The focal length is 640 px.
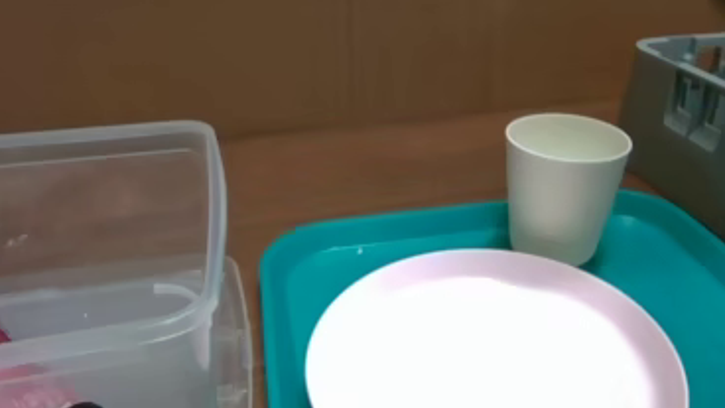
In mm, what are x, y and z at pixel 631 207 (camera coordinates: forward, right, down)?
(469, 205, 3)

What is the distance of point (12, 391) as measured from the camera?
21.9 centimetres

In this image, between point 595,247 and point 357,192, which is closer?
point 595,247

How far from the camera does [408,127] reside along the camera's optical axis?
63.9 centimetres

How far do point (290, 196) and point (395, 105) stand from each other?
17.8 cm

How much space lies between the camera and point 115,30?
21.83 inches

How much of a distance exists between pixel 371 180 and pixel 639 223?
21.7 cm

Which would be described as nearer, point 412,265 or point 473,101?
point 412,265

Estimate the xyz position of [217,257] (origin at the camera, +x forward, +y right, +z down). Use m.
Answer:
(0.263, -0.057, 0.021)

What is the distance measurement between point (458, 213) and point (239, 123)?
0.844 ft

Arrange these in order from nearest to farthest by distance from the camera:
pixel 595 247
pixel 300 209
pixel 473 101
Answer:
1. pixel 595 247
2. pixel 300 209
3. pixel 473 101

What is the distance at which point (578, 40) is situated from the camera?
0.66 m

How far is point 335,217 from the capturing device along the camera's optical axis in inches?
19.18

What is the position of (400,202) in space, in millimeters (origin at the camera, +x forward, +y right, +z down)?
(507, 31, -1)

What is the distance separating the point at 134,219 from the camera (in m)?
0.39

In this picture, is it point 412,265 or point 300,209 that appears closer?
point 412,265

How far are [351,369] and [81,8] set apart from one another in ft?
1.28

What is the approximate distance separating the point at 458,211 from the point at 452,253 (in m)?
0.07

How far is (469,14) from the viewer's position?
61.5 centimetres

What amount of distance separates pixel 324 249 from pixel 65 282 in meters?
0.16

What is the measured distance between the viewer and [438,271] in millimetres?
390

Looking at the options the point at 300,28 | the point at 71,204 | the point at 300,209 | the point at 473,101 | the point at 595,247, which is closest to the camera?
the point at 71,204

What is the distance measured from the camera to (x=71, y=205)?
0.38m
